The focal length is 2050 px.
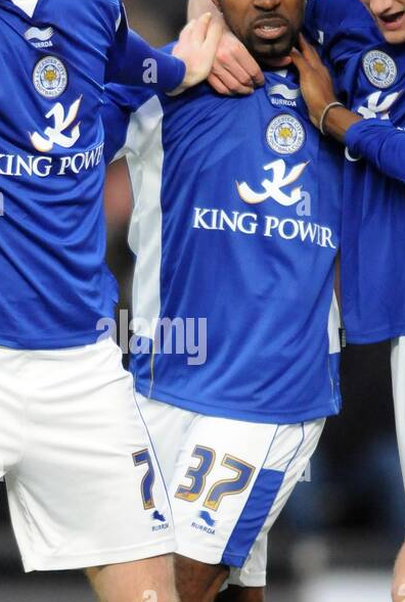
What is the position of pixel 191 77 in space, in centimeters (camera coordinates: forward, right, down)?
(572, -3, -62)

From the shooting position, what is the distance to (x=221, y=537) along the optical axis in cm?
541

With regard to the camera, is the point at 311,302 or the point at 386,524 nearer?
the point at 311,302

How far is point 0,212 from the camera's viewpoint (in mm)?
5049

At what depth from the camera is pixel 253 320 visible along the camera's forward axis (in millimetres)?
5652

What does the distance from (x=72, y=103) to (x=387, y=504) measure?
245 inches

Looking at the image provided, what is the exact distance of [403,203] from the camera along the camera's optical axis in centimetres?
578

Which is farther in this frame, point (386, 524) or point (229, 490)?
point (386, 524)

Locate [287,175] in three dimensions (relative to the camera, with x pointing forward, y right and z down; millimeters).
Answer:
(5734, 237, -349)

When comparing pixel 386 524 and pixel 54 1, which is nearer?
pixel 54 1

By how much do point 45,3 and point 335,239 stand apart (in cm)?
116

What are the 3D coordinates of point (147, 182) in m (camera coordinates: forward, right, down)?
(5.89, -0.16, -0.34)

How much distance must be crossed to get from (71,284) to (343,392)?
5739 millimetres

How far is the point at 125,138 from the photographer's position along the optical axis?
5848 mm

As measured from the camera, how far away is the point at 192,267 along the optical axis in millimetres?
5756

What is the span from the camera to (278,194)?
18.8 ft

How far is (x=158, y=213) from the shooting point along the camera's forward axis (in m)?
5.87

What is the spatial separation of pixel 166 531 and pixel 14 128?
1.07m

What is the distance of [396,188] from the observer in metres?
5.79

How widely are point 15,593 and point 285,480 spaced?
14.8 ft

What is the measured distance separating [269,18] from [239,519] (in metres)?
1.40
